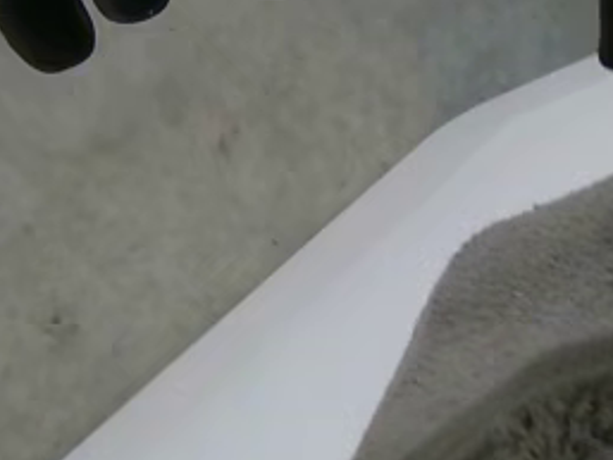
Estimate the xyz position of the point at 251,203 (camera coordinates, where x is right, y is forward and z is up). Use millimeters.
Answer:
(-43, 789, 21)

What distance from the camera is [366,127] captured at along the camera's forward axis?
34.47 inches

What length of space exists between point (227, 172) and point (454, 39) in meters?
0.321

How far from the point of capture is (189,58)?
2.576 feet

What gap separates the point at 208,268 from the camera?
0.753m

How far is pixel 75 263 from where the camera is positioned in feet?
2.276

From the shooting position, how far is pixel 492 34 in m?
1.003

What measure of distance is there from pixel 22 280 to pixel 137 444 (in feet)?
0.550

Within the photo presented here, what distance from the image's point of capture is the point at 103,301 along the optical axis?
27.56 inches

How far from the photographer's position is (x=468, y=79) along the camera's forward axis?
38.05 inches

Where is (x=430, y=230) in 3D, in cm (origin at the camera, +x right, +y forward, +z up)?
(7.9, 58.8, 0.0)

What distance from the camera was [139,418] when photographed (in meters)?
0.618

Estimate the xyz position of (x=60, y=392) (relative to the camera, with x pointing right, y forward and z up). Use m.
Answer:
(-0.169, 0.668, -0.114)

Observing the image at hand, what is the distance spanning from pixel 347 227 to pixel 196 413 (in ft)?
0.859

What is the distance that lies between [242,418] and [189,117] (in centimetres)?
34.9

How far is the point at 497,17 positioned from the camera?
1014mm
